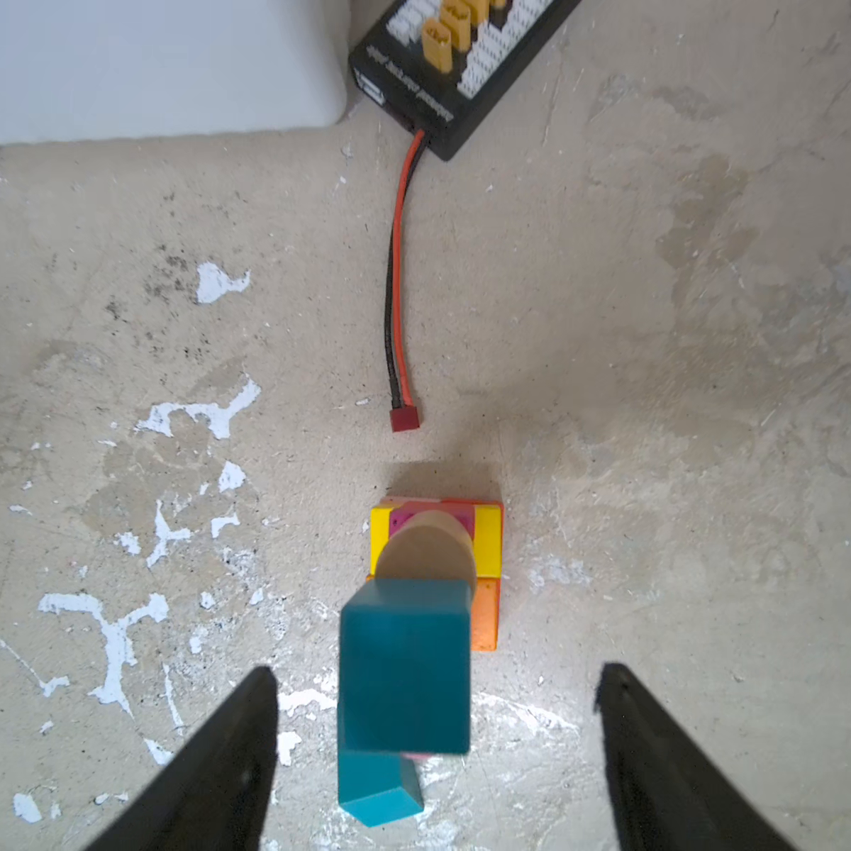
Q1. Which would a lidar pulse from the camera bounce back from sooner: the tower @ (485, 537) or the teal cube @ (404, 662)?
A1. The teal cube

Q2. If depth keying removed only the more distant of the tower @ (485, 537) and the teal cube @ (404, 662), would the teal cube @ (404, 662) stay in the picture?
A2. Yes

